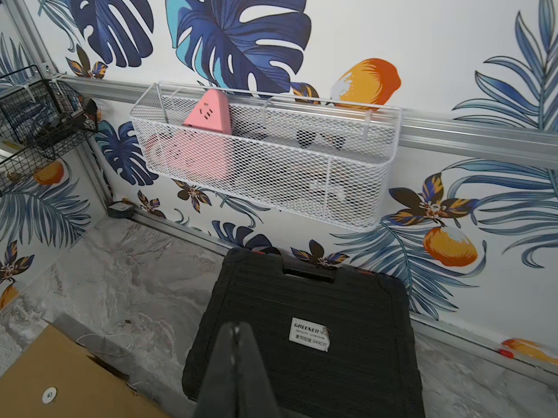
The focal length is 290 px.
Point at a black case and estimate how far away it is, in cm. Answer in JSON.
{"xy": [354, 386], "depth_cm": 44.5}
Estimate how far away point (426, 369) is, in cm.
52.2
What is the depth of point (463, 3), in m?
0.309
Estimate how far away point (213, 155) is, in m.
0.429
